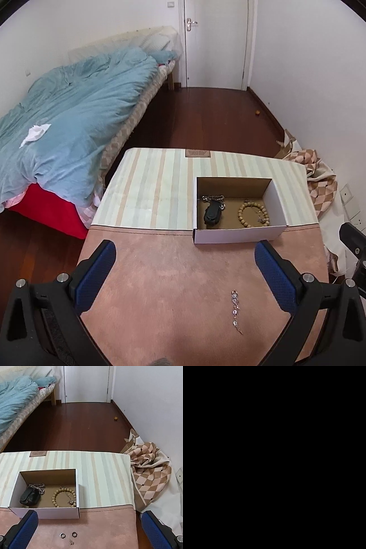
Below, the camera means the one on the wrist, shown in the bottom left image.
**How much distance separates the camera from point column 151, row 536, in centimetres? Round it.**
8 cm.

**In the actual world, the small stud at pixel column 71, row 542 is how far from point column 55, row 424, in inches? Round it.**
62 in.

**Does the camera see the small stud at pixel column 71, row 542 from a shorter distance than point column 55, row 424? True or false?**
True.

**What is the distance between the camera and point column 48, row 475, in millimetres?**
359 mm.

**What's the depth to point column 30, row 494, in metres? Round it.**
0.31 m.

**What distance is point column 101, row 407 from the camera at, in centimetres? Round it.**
217 cm.

